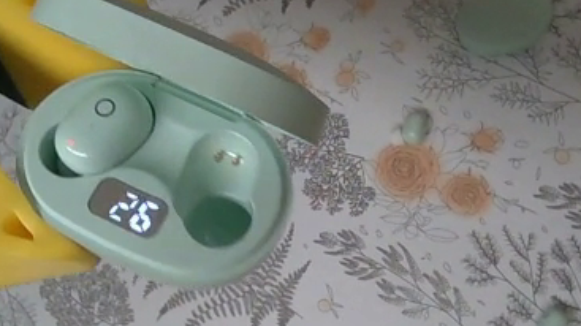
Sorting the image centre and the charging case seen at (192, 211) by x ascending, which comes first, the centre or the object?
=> the object
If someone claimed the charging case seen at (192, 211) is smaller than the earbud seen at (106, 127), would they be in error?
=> yes
